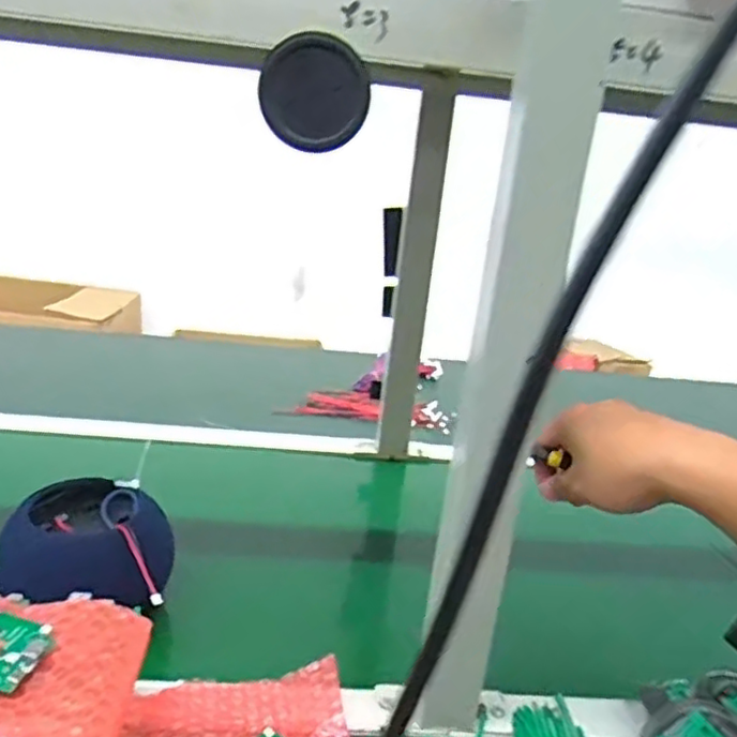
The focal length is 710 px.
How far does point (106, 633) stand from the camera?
0.437m

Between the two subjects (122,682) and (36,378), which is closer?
(122,682)

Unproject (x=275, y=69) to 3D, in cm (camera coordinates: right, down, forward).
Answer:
(-5.1, -16.4, 39.1)

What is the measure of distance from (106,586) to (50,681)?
166mm

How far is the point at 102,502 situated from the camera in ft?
1.961

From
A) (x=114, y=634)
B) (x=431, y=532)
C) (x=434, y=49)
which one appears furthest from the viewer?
(x=431, y=532)

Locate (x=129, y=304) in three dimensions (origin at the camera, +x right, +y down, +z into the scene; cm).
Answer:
(-76.3, -20.3, 226.7)

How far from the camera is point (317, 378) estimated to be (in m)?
1.265

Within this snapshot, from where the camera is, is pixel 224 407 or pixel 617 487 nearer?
pixel 617 487

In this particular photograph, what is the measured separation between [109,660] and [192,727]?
0.101 metres

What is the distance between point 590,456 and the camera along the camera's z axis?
18.08 inches

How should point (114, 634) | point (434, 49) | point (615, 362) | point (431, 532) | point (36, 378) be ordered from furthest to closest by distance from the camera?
point (615, 362)
point (36, 378)
point (431, 532)
point (434, 49)
point (114, 634)

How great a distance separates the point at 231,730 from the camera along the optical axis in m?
0.489

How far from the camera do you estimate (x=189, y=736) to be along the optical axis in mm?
477

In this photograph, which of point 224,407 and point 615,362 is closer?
point 224,407

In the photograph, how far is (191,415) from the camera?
121.7 cm

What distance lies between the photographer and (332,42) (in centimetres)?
38.8

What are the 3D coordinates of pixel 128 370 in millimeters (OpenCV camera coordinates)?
(-418, 3, 1238)

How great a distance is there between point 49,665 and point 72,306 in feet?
5.910

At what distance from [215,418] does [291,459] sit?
0.347 meters

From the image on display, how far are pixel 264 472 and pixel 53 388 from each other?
47.8cm

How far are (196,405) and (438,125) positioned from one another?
668 millimetres

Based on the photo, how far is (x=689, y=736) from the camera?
0.493 metres
